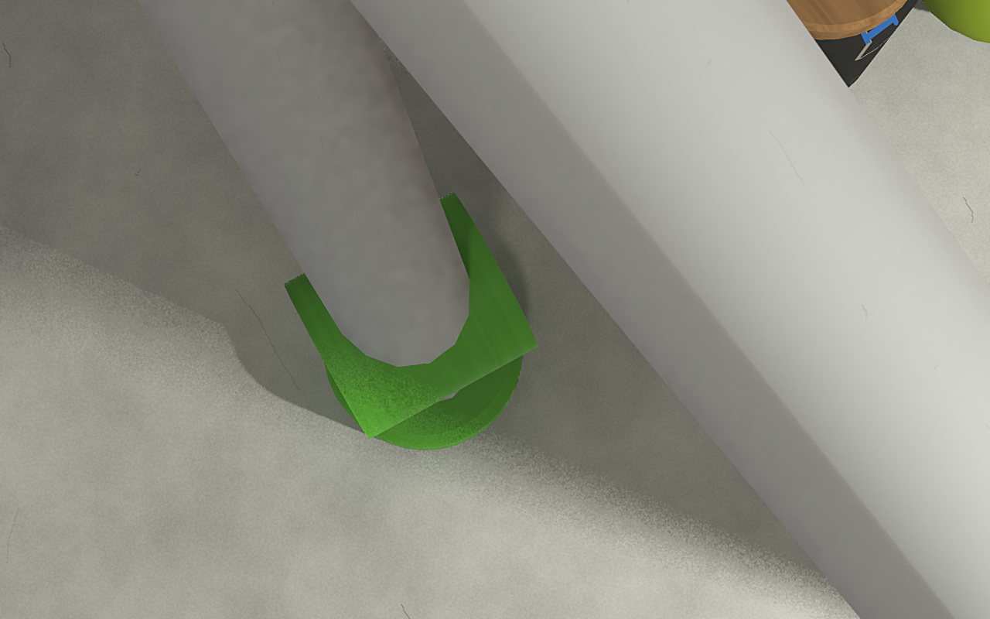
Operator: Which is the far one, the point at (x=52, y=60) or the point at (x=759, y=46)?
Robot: the point at (x=52, y=60)
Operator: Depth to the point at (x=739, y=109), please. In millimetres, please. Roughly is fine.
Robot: approximately 279 mm
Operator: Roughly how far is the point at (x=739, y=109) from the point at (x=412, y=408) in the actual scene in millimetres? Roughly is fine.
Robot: approximately 451 mm
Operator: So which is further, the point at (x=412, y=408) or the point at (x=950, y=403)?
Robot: the point at (x=412, y=408)
